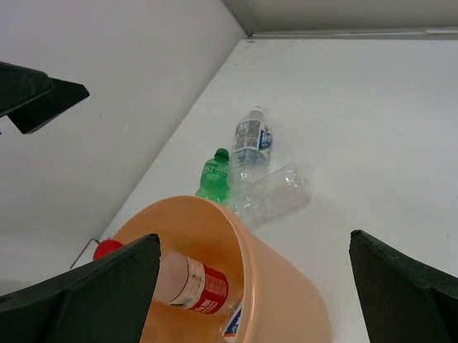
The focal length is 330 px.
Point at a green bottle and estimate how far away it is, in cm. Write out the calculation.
Pixel: (216, 173)
Opposite edges: (202, 170), (228, 177)
Apparent size = sqrt((228 - 202)**2 + (177 - 170)**2) = 27 px
Actual size ~ 5.4 cm
Distance = focal length * actual size / apparent size = 330 * 5.4 / 27 = 66.0 cm
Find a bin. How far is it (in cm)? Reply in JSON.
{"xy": [285, 302], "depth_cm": 31.7}
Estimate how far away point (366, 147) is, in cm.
55.9
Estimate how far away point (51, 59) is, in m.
0.693
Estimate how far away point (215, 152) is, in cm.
72.0
